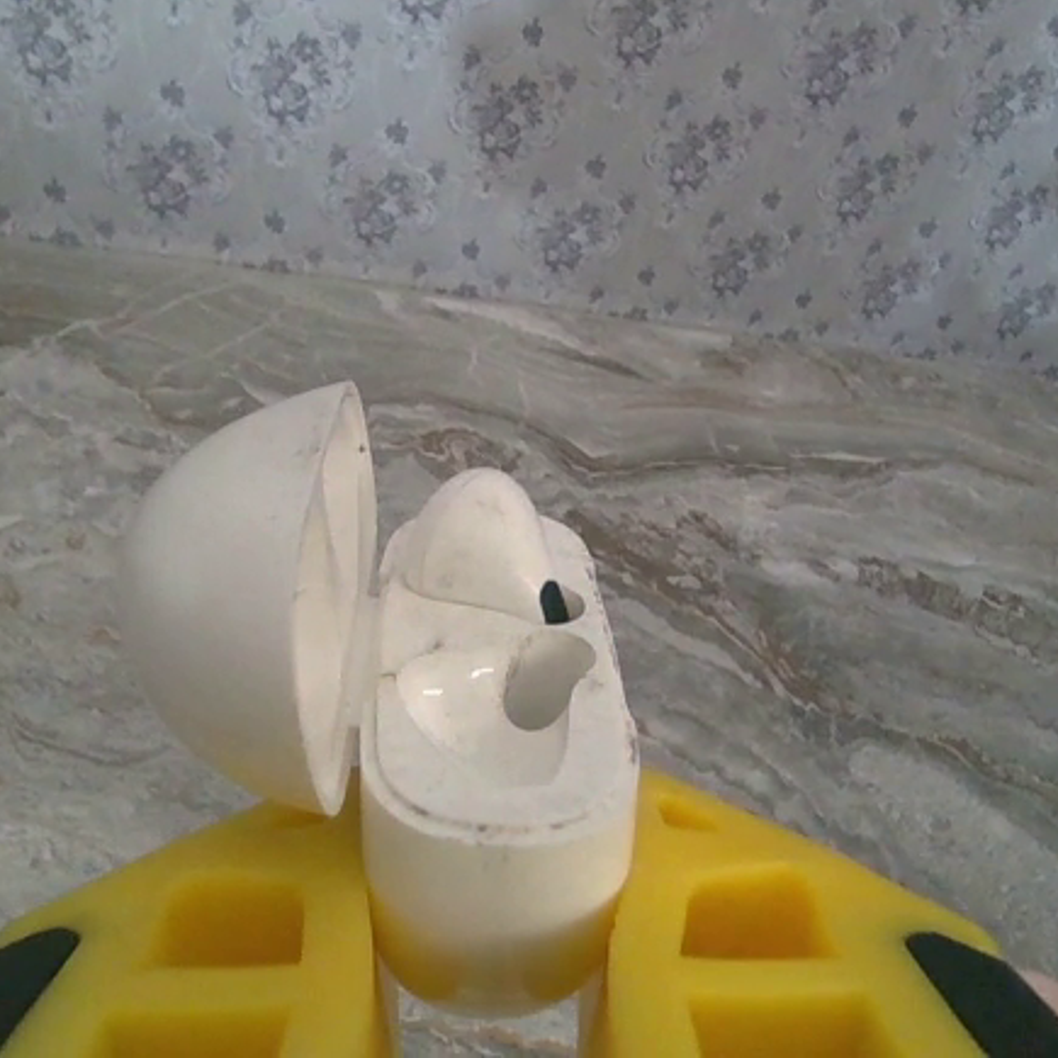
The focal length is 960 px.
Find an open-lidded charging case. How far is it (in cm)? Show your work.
Pixel: (458, 667)
Endpoints: (201, 444), (615, 899)
Apparent size = √((615 − 201)² + (899 − 444)²) = 615 px
True size ≈ 4.6 cm
Depth = focal length × true size ÷ apparent size = 960 × 4.6 ÷ 615 = 7.2 cm
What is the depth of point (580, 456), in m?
0.484
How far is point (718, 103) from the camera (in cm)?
53.0
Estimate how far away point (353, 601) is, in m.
0.077
